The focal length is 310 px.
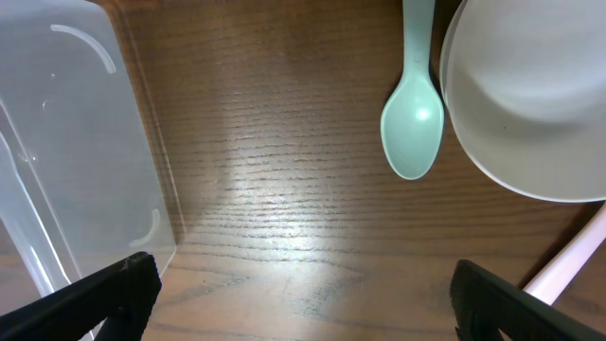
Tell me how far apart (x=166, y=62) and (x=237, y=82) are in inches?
1.63

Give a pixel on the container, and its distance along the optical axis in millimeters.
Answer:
[58,133], 194 millimeters

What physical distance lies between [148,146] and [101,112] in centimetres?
3.3

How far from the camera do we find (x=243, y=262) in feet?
0.730

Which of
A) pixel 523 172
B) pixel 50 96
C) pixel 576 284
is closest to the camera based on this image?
pixel 523 172

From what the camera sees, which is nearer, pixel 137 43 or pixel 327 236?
pixel 137 43

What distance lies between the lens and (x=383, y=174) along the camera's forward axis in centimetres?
18.7

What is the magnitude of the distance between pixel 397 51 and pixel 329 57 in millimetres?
36

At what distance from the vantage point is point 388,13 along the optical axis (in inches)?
6.06

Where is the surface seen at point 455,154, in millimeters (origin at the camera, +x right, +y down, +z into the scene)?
(91, -8, 178)

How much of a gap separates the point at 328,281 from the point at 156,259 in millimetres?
128

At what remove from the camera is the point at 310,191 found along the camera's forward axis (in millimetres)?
196

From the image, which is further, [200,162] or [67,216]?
[67,216]

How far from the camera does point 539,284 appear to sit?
20.2 centimetres

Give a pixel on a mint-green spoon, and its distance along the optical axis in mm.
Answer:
(413, 122), 164 mm

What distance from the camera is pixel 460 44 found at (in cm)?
15.6

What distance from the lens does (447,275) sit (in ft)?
0.694

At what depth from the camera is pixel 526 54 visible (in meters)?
0.154

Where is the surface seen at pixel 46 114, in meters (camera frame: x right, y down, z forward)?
(-0.158, -0.034, 0.189)

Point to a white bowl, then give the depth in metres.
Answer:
(530,96), 0.161 metres
